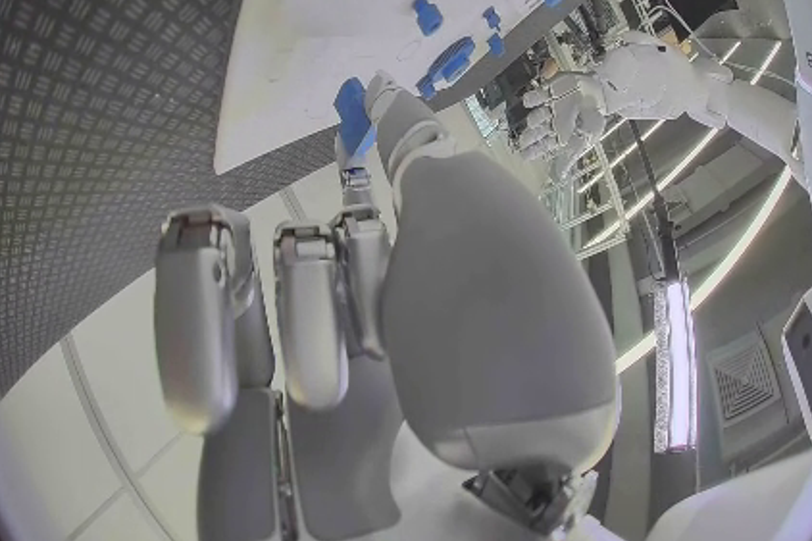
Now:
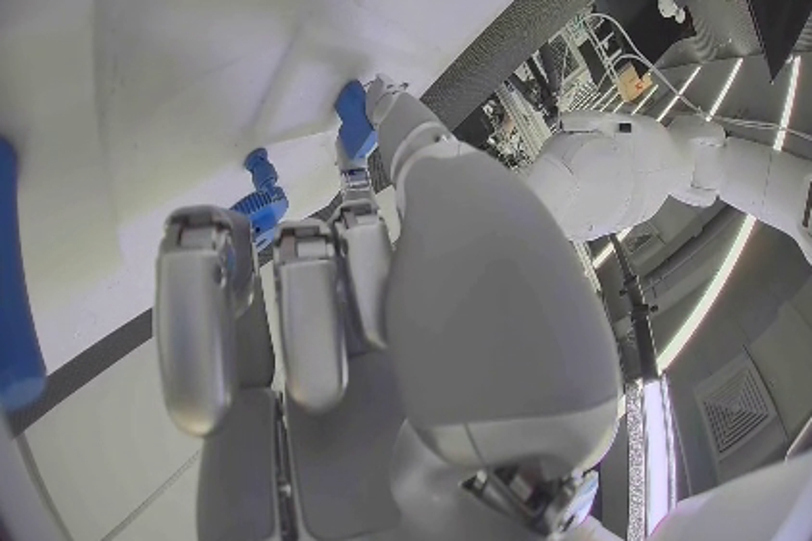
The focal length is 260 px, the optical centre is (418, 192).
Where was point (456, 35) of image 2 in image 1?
out of view
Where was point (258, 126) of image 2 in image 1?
out of view
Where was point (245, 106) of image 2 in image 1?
out of view
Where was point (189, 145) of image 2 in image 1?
out of view
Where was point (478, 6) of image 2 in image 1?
out of view
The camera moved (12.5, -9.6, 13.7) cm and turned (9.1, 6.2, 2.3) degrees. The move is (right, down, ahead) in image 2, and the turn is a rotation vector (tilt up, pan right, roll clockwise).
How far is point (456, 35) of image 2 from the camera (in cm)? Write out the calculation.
Match in image 1: out of view, so can't triangulate
Depth by eye ≈ 17.5 cm
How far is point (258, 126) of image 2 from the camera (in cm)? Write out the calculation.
Match in image 1: out of view, so can't triangulate
Depth by eye ≈ 10.6 cm
